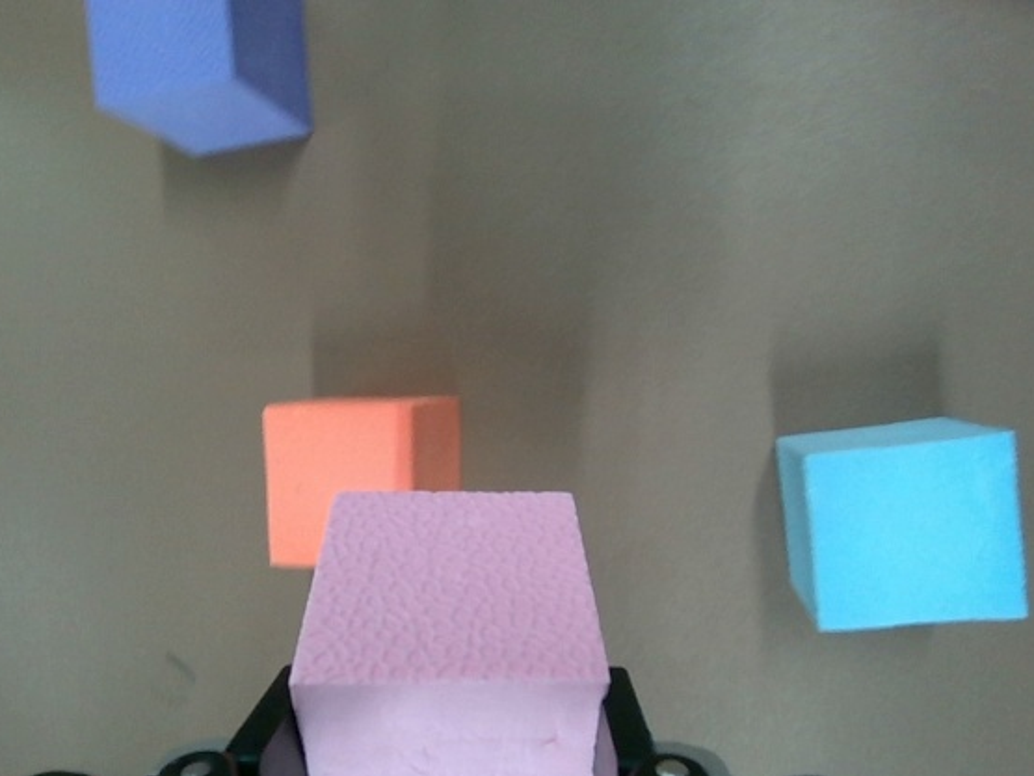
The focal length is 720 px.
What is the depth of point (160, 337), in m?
0.345
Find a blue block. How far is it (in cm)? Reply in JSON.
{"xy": [205, 73], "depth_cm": 26.1}
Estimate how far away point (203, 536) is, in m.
0.353
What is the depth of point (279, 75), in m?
0.291
